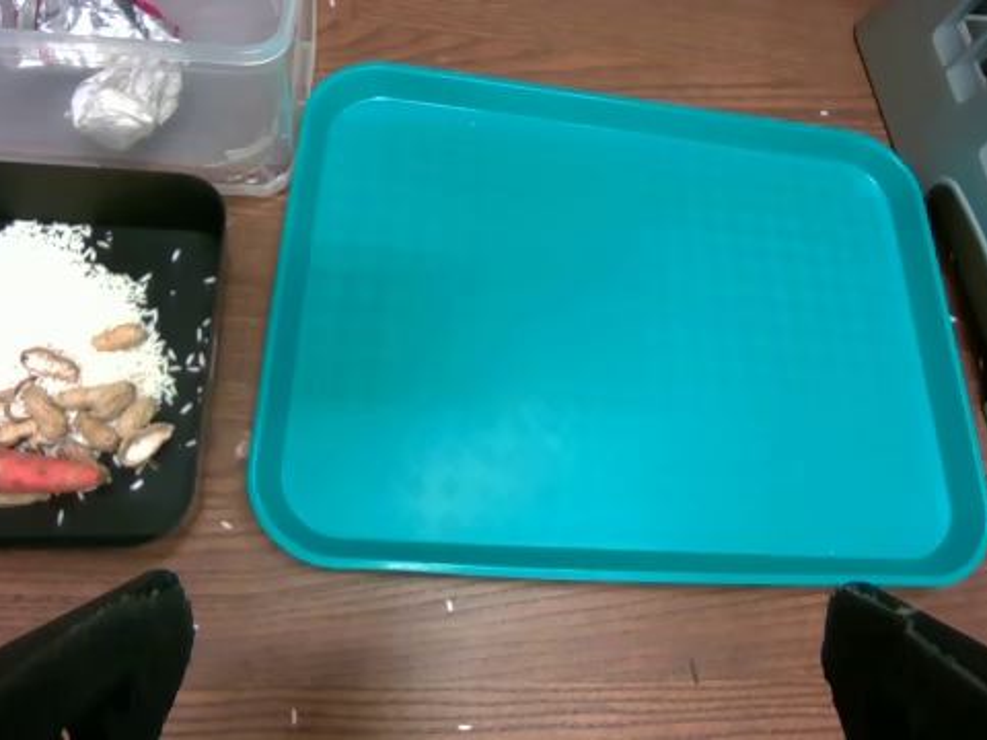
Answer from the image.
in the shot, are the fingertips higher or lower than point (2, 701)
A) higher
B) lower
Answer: A) higher
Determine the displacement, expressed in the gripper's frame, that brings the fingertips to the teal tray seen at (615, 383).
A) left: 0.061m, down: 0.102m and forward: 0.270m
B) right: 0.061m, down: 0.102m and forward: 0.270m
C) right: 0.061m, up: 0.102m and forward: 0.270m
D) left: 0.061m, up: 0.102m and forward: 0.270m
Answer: B) right: 0.061m, down: 0.102m and forward: 0.270m
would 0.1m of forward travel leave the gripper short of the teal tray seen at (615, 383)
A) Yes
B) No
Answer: A) Yes
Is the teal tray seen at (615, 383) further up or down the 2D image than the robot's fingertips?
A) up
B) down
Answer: A) up
